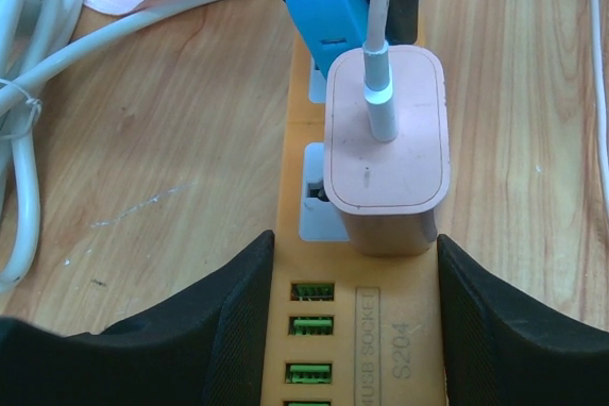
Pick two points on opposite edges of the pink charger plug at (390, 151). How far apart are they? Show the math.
Actual size ≈ 2.7 cm
Edges: (324, 151), (449, 151)
Apparent size = 449 − 324 = 125 px
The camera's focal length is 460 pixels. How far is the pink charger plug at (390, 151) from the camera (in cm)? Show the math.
Distance = focal length × actual size / apparent size = 460 × 2.7 / 125 = 9.9 cm
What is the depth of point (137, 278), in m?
0.17
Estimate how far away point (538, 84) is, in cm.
19.2
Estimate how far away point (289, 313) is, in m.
0.13
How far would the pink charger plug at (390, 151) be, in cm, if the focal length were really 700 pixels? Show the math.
Distance = focal length × actual size / apparent size = 700 × 2.7 / 125 = 15.1 cm
